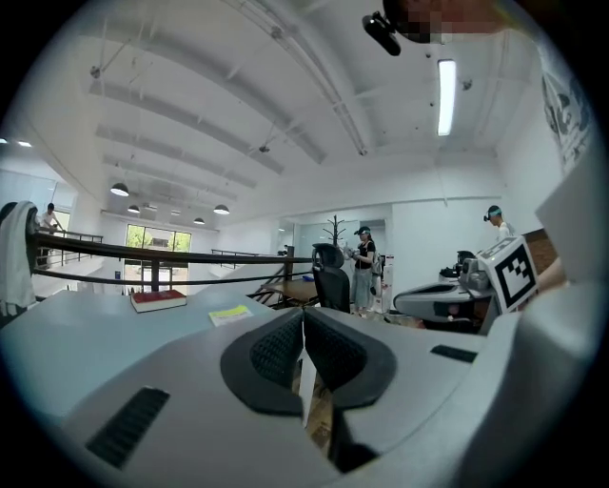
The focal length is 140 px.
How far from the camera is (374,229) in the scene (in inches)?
190.22

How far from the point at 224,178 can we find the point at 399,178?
17.652 feet

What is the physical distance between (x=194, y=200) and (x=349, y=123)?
6658 millimetres

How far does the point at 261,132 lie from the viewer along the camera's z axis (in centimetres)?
280.4

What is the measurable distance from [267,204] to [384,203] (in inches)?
152.93

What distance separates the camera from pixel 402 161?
8.688ft

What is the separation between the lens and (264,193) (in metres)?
5.290

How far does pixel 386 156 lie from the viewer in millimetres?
2869

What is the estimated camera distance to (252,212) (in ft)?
18.410

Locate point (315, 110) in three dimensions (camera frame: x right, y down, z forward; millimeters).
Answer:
(219, -2471, 2167)

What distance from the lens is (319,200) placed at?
12.833 feet

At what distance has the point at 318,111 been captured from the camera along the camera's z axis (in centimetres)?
220.2

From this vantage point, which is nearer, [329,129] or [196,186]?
[329,129]

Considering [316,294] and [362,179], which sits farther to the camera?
[362,179]

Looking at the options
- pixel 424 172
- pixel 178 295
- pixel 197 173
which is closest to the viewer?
pixel 178 295

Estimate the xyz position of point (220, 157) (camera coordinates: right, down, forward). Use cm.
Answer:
(-250.4, -247.0, 359.7)

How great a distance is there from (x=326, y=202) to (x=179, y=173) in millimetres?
5139
